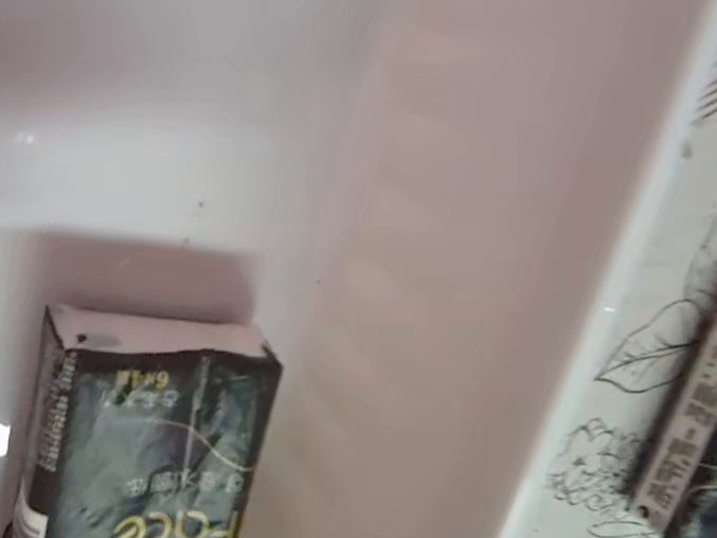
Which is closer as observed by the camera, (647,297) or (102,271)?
(102,271)

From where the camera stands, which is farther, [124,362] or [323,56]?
[323,56]

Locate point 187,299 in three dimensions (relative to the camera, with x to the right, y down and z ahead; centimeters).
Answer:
(-3.8, 0.6, 15.3)

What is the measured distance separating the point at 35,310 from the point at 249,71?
6.3cm

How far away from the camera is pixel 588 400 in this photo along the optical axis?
0.231 metres

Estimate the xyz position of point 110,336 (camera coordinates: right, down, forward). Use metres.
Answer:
(-0.048, 0.012, 0.131)

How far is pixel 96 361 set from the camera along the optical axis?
12.5cm

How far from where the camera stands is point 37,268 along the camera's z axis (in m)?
0.134

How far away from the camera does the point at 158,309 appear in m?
0.150

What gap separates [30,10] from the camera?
117 mm

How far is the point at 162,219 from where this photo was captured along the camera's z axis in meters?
0.144

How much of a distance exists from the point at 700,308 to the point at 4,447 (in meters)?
0.200

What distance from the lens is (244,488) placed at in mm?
148

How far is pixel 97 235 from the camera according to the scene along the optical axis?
13.8 cm

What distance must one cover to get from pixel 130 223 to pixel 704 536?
192 mm

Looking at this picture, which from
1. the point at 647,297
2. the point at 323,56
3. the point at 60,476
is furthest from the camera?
the point at 647,297

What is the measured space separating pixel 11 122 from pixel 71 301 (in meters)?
0.037

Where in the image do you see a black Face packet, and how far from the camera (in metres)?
(154, 492), 0.137 metres
